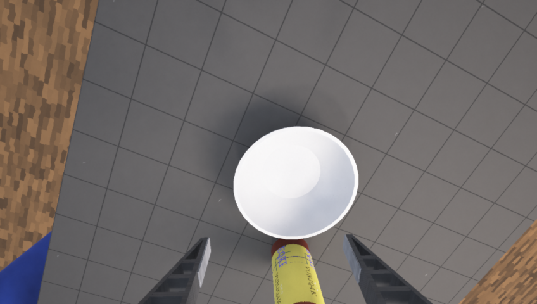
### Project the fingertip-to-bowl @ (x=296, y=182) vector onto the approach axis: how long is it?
Approx. 11.9cm.

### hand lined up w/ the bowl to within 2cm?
no

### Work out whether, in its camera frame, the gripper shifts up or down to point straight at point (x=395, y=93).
Should be up.

